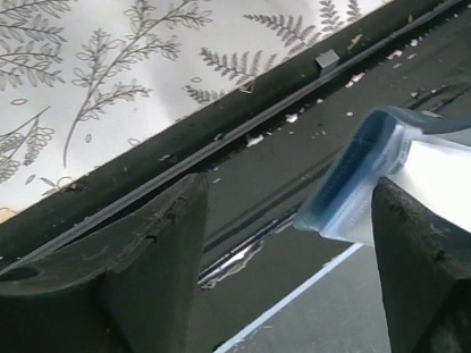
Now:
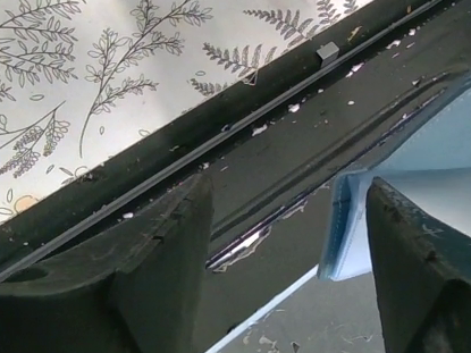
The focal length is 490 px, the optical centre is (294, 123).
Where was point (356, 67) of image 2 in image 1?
[357, 77]
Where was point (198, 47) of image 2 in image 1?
[195, 51]
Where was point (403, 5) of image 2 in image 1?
[405, 14]
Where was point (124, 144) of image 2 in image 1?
[111, 154]
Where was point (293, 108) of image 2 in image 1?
[290, 118]
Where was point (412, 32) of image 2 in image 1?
[414, 42]
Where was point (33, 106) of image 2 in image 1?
[14, 111]
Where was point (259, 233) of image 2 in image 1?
[250, 247]
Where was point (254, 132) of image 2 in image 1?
[250, 142]
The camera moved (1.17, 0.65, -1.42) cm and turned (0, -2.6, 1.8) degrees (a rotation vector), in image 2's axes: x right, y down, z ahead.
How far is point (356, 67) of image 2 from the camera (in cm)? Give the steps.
In image 1: (357, 77)
Lens distortion: small
Without the rotation = (357, 77) rotated by (0, 2.6, -1.8) degrees = (378, 74)
Parallax in x = 378 − 356 = 22 px
Pixels from centre = 378 − 294 = 84 px
Depth = (focal length × move right − pixels from centre × move ahead) / parallax = (490 × 1.17 − 84 × (-1.42)) / 22 = (573.3 − (-119.28)) / 22 = 692.58 / 22 = 31.5 cm
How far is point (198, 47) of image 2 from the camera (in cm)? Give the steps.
In image 1: (195, 51)
Lens distortion: small
Without the rotation = (195, 51) rotated by (0, 2.6, -1.8) degrees = (216, 54)
Parallax in x = 216 − 198 = 18 px
Pixels from centre = 216 − 294 = -78 px
Depth = (focal length × move right − pixels from centre × move ahead) / parallax = (490 × 1.17 − (-78) × (-1.42)) / 18 = (573.3 − 110.76) / 18 = 462.54 / 18 = 25.7 cm
